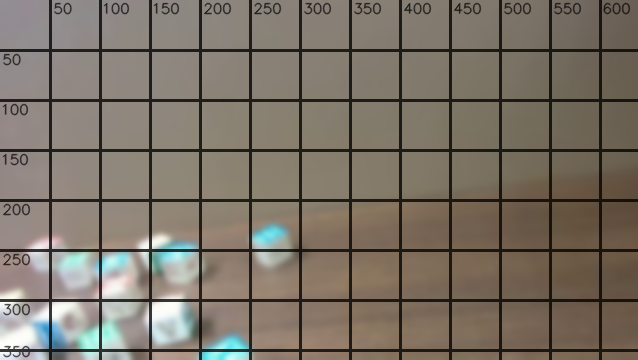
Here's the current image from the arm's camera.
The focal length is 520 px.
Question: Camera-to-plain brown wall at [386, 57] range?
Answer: 22.5in

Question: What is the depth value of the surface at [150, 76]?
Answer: 24.4in

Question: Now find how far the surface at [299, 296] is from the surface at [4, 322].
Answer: 11.4in

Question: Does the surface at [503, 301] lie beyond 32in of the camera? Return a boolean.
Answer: false

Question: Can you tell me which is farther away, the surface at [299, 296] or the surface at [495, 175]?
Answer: the surface at [495, 175]

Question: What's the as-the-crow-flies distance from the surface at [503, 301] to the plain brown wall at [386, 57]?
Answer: 11.7in

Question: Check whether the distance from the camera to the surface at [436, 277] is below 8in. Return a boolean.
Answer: false

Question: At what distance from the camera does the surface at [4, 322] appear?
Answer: 20.8in

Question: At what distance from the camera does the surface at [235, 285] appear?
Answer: 20.5in

